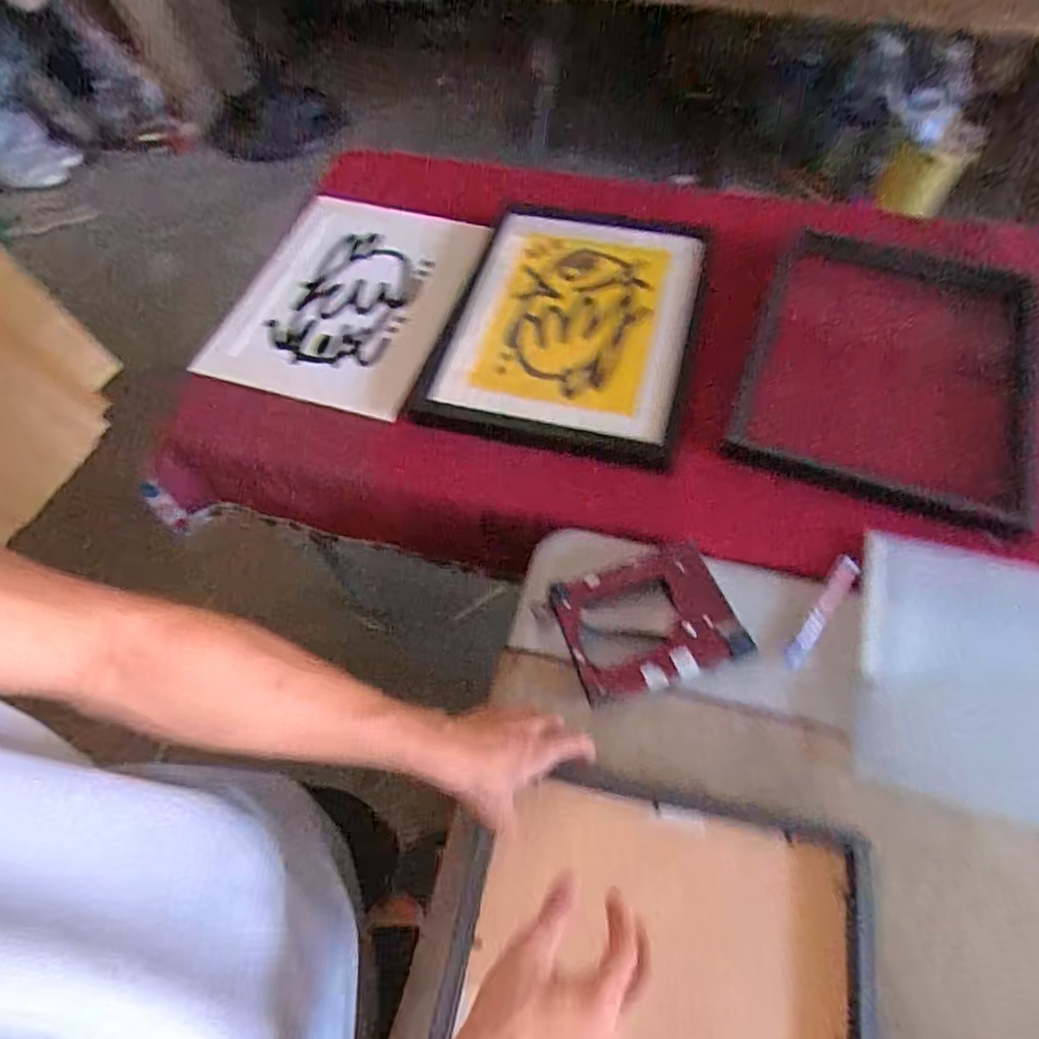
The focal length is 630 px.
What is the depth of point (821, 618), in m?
0.601
